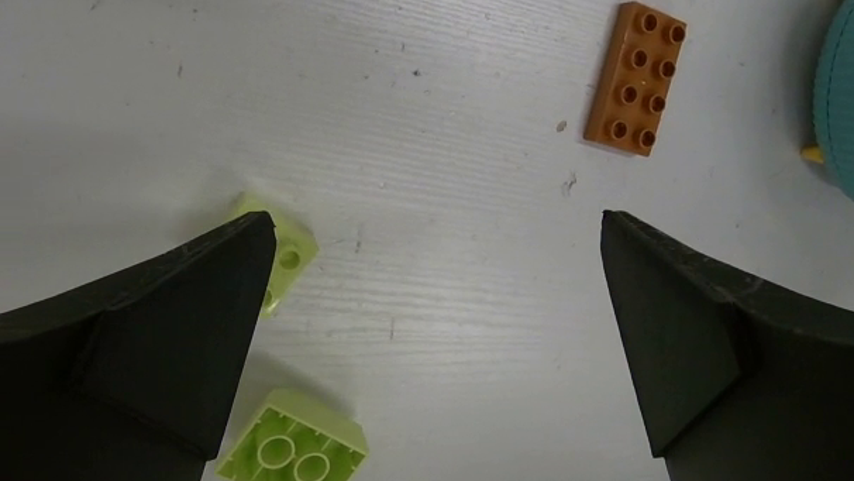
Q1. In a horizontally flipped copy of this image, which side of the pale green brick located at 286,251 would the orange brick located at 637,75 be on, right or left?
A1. left

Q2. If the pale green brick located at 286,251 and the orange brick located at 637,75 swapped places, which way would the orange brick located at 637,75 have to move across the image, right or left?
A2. left

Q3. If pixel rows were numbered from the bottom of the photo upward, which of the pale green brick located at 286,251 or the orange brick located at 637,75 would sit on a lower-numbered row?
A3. the pale green brick

